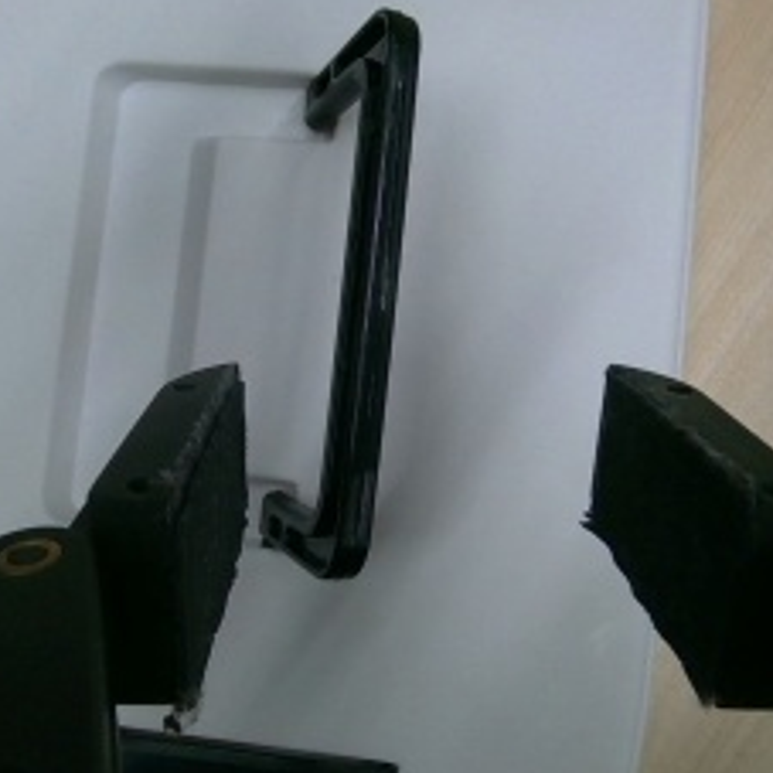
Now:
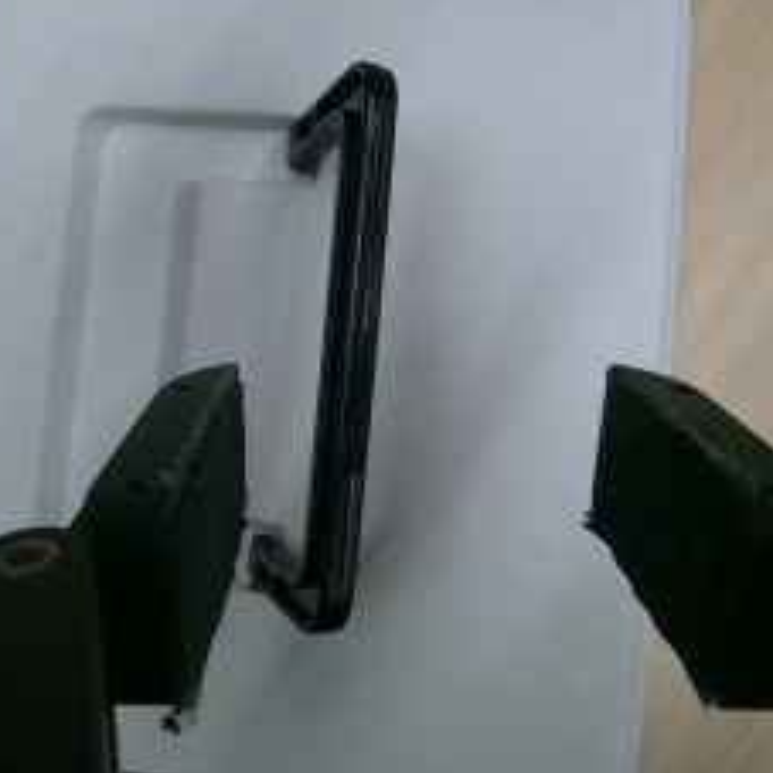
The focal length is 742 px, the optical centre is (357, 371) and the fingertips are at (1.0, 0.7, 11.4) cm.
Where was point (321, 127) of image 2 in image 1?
[341, 80]
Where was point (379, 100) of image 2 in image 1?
[402, 50]
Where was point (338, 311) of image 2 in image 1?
[356, 282]
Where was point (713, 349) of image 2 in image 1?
[726, 317]
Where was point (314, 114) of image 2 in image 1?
[334, 67]
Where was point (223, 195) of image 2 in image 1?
[239, 153]
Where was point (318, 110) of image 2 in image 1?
[338, 63]
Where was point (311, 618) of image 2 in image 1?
[325, 566]
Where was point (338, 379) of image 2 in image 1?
[354, 355]
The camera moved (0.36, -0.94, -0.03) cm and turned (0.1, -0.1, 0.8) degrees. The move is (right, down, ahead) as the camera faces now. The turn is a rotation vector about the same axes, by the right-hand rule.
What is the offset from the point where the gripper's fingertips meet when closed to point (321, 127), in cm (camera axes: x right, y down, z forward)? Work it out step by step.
Match in image 1: (341, 80)
Lens distortion: small
Without the rotation = (341, 80) rotated by (-0.1, 0.1, -0.8) degrees = (338, 82)
Disparity in y = 82 - 127 = -45 px
Pixels from centre = 82 - 371 = -289 px
Depth = (focal length * move down - pixels from centre * move ahead) / disparity = (742 * (-0.94) - (-289) * (-0.03)) / (-45) = (-697.48 - 8.67) / (-45) = -706.15 / (-45) = 15.7 cm
Right of the camera = (x - centre x) * depth / focal length = (321 - 357) * 15.7 / 742 = -0.8 cm
Down from the camera = (y - centre y) * depth / focal length = (127 - 371) * 15.7 / 742 = -5.2 cm
Offset = (right, down, depth) - fingertips = (-0.8, -5.2, 15.7) - (1.0, 0.7, 11.4) = (-1.8, -5.9, 4.3) cm
Between the fingers? no
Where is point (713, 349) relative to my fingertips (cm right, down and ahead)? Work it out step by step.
Match in image 1: (726, 317)
Lens distortion: small
Without the rotation = (726, 317) rotated by (-0.1, 0.1, -0.8) degrees = (727, 313)
Disparity in y = 313 - 349 = -36 px
Pixels from centre = 313 - 371 = -58 px
Depth = (focal length * move down - pixels from centre * move ahead) / disparity = (742 * (-0.94) - (-58) * (-0.03)) / (-36) = (-697.48 - 1.74) / (-36) = -699.22 / (-36) = 19.4 cm
Right of the camera = (x - centre x) * depth / focal length = (713 - 357) * 19.4 / 742 = 9.3 cm
Down from the camera = (y - centre y) * depth / focal length = (349 - 371) * 19.4 / 742 = -0.6 cm
Offset = (right, down, depth) - fingertips = (9.3, -0.6, 19.4) - (1.0, 0.7, 11.4) = (8.3, -1.3, 8.0) cm
Between the fingers? no
